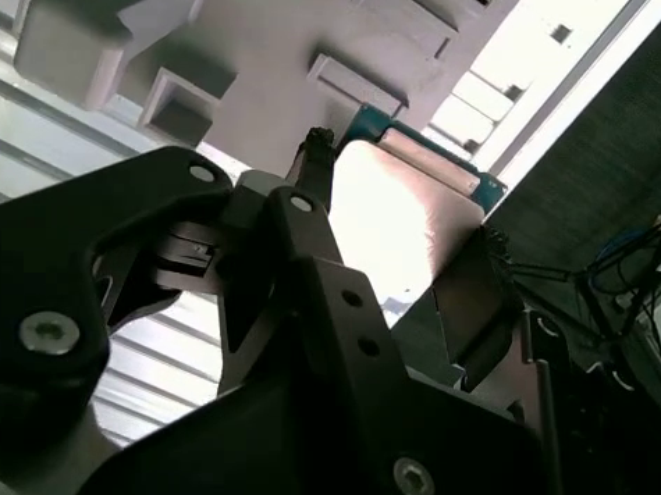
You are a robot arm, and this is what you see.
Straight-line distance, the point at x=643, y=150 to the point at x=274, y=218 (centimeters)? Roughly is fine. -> Best guess: 133 cm.
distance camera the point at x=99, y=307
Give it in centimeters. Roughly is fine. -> The point at x=99, y=307 sits about 7 cm away.
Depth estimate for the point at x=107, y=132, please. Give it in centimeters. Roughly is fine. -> Maybe 35 cm.
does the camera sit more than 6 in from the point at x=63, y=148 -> Yes
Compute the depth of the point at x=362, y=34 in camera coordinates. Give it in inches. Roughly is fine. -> Looks like 12 in.
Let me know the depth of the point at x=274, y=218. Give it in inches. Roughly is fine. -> Around 4 in.
